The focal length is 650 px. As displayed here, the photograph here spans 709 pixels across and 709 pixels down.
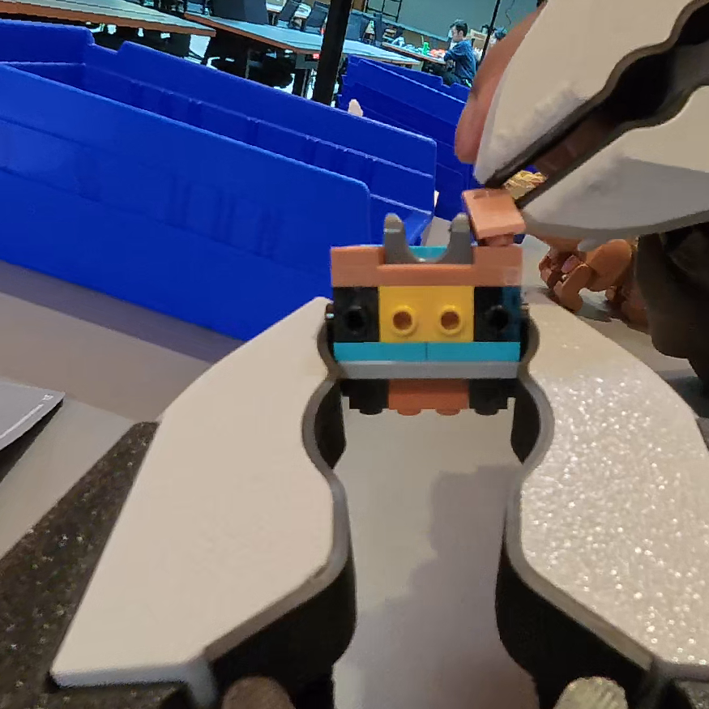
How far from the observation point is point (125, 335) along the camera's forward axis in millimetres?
337

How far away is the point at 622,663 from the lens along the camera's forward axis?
61 millimetres

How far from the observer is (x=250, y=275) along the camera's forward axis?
33.4cm

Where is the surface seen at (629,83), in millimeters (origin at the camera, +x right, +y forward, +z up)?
(71, 157, 69)

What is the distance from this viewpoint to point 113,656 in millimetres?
67

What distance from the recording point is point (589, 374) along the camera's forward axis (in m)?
0.098

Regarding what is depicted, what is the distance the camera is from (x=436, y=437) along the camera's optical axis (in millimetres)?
316

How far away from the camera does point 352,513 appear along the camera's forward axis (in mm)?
256

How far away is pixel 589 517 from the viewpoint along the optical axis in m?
0.075

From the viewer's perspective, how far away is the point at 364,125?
48.3cm
